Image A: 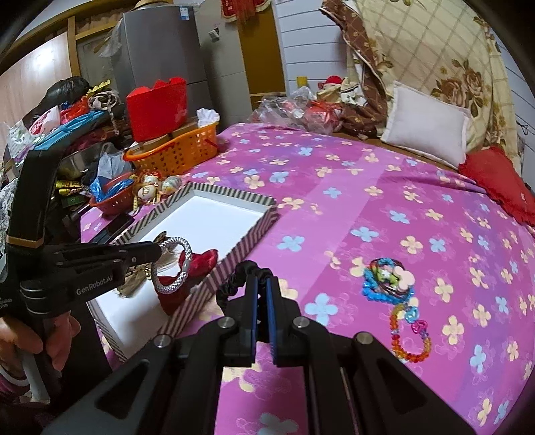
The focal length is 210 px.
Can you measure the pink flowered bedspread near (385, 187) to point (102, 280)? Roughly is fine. 49 cm.
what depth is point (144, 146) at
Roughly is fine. 49 cm.
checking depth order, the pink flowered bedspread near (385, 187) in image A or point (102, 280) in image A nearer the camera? Point (102, 280) in image A.
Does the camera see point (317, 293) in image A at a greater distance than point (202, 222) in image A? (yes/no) No.
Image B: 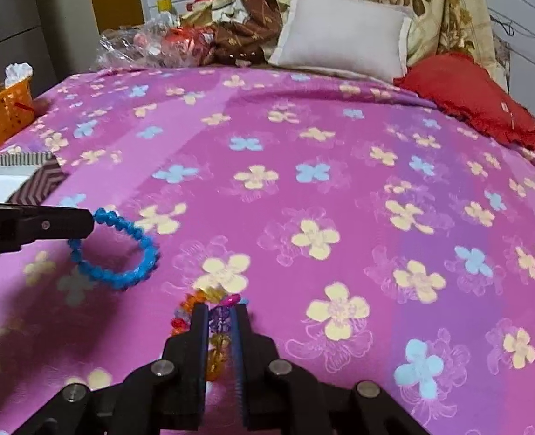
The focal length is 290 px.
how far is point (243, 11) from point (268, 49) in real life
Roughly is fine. 19 cm.
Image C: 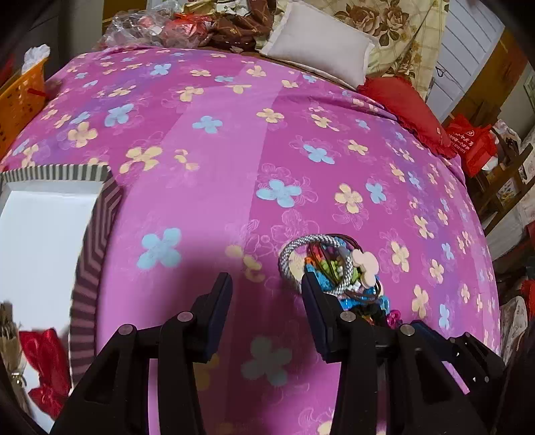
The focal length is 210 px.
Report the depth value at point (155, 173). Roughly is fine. 17 cm.
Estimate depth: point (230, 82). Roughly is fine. 30 cm.
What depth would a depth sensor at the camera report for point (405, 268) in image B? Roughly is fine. 20 cm.
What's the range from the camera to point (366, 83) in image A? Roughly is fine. 66 cm.
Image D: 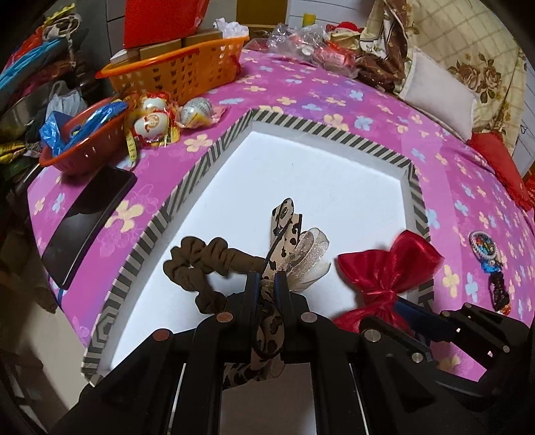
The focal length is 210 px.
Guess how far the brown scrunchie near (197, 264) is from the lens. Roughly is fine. 14 cm.
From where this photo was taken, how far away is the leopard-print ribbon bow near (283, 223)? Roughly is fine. 15 cm.
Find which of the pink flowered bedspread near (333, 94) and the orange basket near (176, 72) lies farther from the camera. The pink flowered bedspread.
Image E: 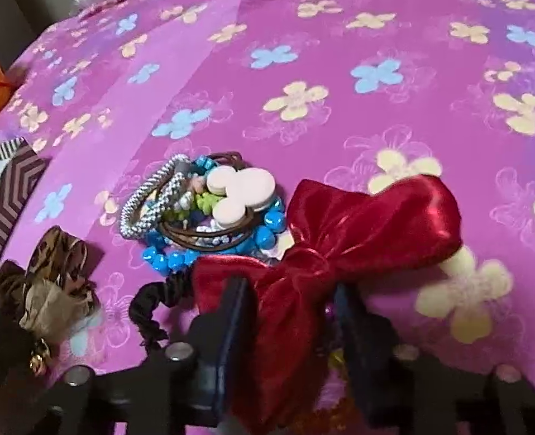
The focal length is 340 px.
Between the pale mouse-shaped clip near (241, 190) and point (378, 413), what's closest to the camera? Point (378, 413).
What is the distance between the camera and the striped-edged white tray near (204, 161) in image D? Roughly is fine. 18 cm.
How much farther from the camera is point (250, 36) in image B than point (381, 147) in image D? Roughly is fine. 54 cm.
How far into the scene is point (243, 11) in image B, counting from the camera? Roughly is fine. 78 cm.
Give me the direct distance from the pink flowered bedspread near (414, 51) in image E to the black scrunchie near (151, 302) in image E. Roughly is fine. 23 cm.
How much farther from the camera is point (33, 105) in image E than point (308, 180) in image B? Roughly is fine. 14 cm.
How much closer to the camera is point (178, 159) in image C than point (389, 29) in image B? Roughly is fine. 50 cm.
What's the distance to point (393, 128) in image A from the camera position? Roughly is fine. 66 cm.
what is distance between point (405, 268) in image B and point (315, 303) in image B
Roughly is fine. 8 cm.
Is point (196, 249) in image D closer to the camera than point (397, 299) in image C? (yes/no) Yes.
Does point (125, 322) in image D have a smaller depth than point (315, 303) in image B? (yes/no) Yes.
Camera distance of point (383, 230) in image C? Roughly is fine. 22 cm.
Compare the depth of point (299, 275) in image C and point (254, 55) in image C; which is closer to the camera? Point (299, 275) in image C.
